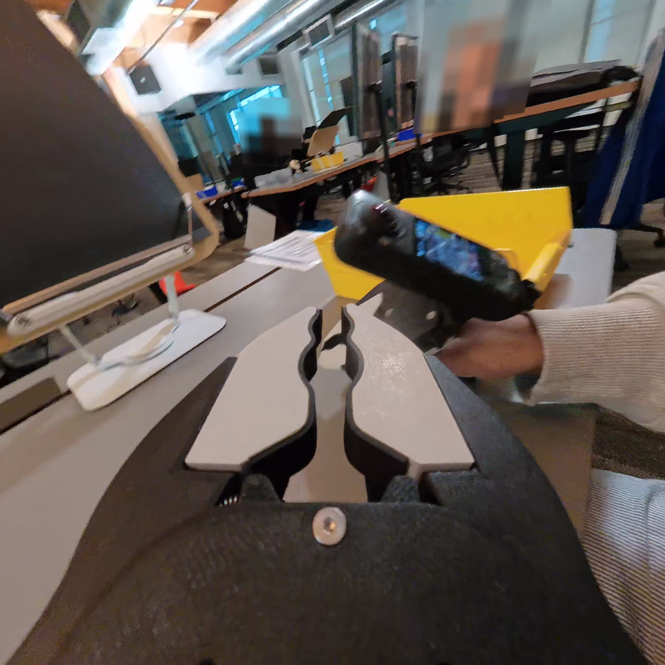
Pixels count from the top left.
The distance from the camera to the grey table at <52, 488> comes out to 28.9 centimetres.
In camera coordinates, point <490, 332> has a depth of 20.6 centimetres.
The depth at the yellow bin at <509, 213> is 41.6 centimetres.
Point <481, 324> appears at a camera distance of 21.0 centimetres.
From the lens, point <303, 389> is about 8.3 centimetres away.
Point <419, 255> lies at roughly 14.8 centimetres from the camera.
